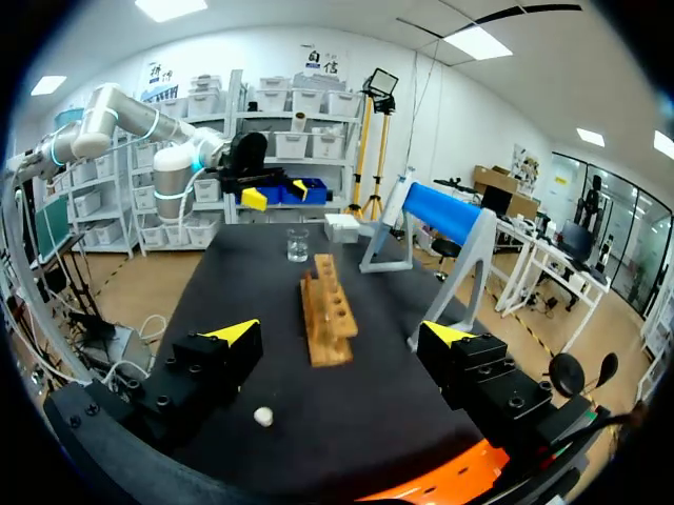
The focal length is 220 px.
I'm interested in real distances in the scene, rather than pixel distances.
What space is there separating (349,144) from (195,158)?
2.050m

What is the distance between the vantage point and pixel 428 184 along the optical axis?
2838mm

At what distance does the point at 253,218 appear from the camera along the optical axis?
2.220m

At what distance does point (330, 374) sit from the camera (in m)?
0.318

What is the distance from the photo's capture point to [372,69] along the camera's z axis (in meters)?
2.003

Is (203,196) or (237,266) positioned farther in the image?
(203,196)

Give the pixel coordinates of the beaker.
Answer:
[298,244]

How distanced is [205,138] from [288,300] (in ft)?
1.421

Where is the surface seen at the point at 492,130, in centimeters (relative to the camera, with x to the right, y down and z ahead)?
(250.0, -192.0, 269.1)

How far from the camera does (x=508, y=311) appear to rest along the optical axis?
1.510m

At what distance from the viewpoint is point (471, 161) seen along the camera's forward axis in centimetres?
284.3

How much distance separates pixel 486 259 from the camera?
0.316 m

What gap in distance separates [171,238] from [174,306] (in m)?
0.868

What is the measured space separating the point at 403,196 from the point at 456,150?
2997mm

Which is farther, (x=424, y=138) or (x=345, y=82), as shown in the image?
(x=424, y=138)

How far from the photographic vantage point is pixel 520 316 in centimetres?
150.8

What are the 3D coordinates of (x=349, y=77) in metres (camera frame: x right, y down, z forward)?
(0.084, -1.936, 2.004)

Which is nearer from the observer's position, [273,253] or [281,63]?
[273,253]
